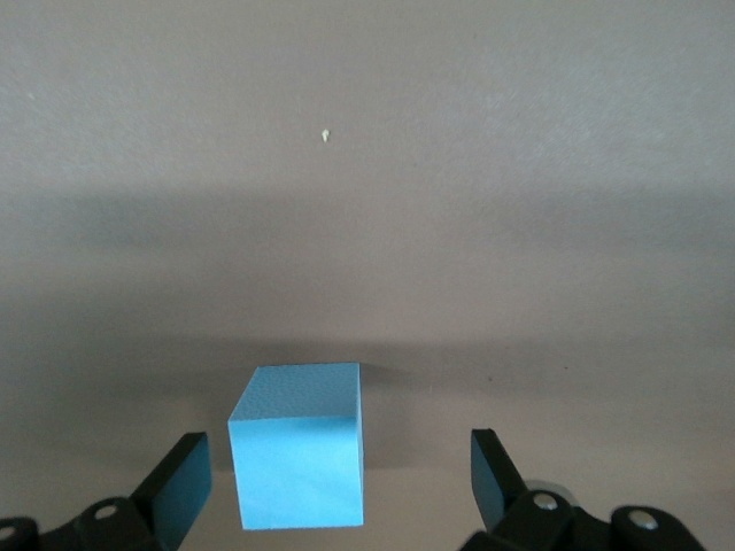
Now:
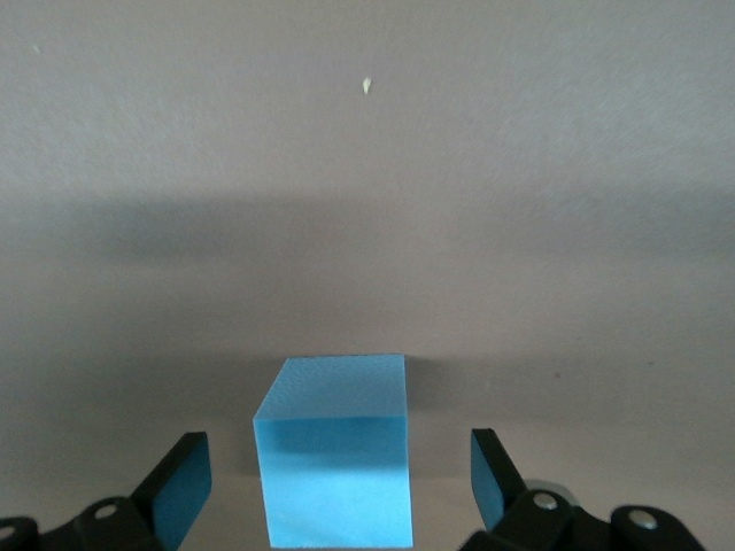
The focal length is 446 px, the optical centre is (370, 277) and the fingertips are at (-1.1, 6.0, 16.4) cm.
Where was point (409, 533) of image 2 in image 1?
[360, 513]
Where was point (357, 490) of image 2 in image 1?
[317, 480]
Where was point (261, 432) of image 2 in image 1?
[235, 432]
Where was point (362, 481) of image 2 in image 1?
[321, 471]
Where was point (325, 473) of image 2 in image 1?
[290, 466]
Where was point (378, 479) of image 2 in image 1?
[335, 470]
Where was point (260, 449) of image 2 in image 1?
[234, 447]
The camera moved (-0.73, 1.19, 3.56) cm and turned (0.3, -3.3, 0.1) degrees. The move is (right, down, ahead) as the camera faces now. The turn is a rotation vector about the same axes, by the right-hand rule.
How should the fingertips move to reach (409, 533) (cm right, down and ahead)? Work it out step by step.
Same point in image 1: (360, 513)
Lens distortion: small
Corrected for the turn = (360, 513) rotated by (-0.3, 3.3, -0.1) degrees = (386, 516)
Disparity in x = 386 - 409 = -23 px
Pixels from centre = 386 - 370 = 16 px
Depth = (focal length * move right - pixels from centre * move ahead) / disparity = (446 * (-0.73) - 16 * 3.56) / (-23) = (-325.58 - 56.96) / (-23) = -382.54 / (-23) = 16.6 cm
Right of the camera = (x - centre x) * depth / focal length = (409 - 370) * 16.6 / 446 = 1.5 cm
Down from the camera = (y - centre y) * depth / focal length = (533 - 277) * 16.6 / 446 = 9.5 cm
Offset = (right, down, depth) - fingertips = (1.5, 9.5, 16.6) - (-1.1, 6.0, 16.4) = (2.6, 3.5, 0.2) cm
Between the fingers? no
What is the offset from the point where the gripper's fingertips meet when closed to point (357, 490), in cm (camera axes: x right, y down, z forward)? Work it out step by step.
Same point in image 1: (317, 480)
Lens distortion: small
Corrected for the turn = (317, 480) rotated by (-0.3, 3.3, -0.1) degrees = (343, 482)
Disparity in x = 343 - 357 = -14 px
Pixels from centre = 343 - 370 = -27 px
Depth = (focal length * move right - pixels from centre * move ahead) / disparity = (446 * (-0.73) - (-27) * 3.56) / (-14) = (-325.58 - (-96.12)) / (-14) = -229.46 / (-14) = 16.4 cm
Right of the camera = (x - centre x) * depth / focal length = (357 - 370) * 16.4 / 446 = -0.5 cm
Down from the camera = (y - centre y) * depth / focal length = (490 - 277) * 16.4 / 446 = 7.8 cm
Offset = (right, down, depth) - fingertips = (-0.5, 7.8, 16.4) - (-1.1, 6.0, 16.4) = (0.6, 1.8, 0.0) cm
Between the fingers? no
